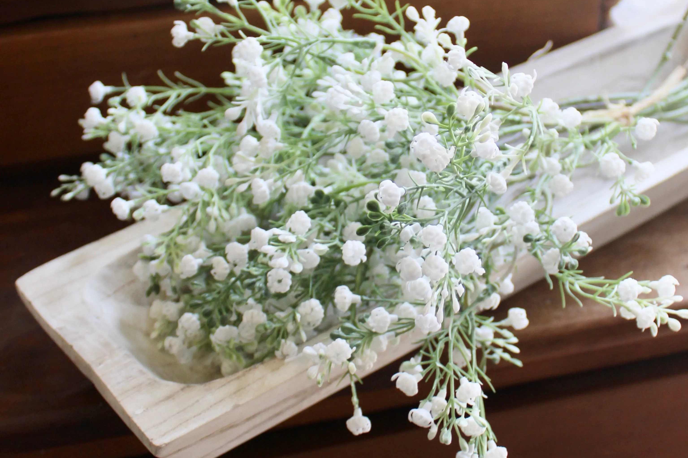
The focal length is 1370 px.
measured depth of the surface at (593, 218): 86.3 cm
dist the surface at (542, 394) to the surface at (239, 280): 24.0 cm
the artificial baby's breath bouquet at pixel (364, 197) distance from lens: 77.7 cm
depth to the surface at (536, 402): 90.1 cm
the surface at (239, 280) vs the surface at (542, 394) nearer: the surface at (239, 280)
